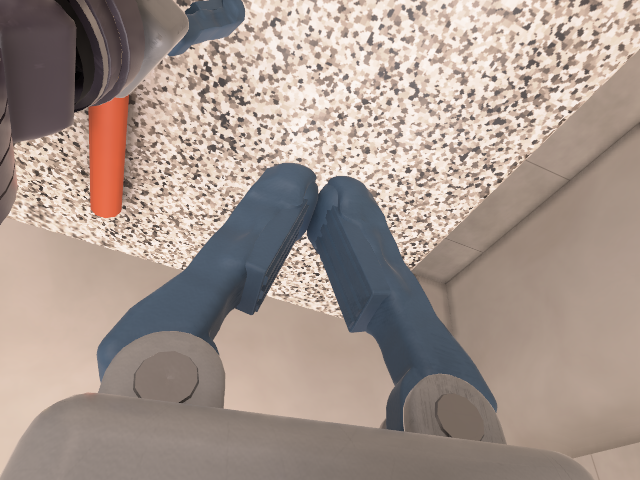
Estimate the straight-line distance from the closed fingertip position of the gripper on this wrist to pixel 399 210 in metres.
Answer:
0.333

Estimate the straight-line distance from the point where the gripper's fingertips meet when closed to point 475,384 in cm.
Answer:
6.7

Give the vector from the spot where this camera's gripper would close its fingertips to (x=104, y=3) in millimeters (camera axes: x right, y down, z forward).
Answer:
(-71, -68, 16)

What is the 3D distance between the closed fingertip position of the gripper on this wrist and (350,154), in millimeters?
282

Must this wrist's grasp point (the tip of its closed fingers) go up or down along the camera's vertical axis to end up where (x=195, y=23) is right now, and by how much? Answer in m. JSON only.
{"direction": "up", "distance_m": 0.098}

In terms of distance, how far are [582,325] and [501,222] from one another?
20.43 inches

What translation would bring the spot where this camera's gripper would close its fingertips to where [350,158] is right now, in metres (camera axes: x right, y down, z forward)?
(0.032, -0.067, 0.274)

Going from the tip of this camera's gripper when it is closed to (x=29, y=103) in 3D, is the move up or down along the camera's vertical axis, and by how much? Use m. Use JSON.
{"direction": "up", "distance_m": 0.032}

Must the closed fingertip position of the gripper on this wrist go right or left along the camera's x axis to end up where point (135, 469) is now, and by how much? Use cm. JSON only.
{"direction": "left", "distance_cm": 1.6}

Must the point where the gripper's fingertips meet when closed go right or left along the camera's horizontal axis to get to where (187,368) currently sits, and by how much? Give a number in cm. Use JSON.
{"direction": "left", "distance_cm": 1.8}

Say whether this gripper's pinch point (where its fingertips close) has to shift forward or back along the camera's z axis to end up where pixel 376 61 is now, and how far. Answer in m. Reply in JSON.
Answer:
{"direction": "forward", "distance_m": 0.202}

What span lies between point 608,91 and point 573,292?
1.973 feet

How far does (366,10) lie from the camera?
0.297m

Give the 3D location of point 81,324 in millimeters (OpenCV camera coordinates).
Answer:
(-703, 249, 1204)

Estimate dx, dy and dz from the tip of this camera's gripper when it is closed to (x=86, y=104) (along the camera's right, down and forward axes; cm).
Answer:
(-9.0, -4.1, 3.9)

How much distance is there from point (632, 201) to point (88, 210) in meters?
1.374

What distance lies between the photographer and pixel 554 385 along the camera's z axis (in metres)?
1.227

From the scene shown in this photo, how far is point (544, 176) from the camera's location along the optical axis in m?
1.425

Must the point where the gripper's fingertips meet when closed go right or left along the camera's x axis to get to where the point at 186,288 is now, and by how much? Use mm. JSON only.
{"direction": "left", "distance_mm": 23}

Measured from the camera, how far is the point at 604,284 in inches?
46.51
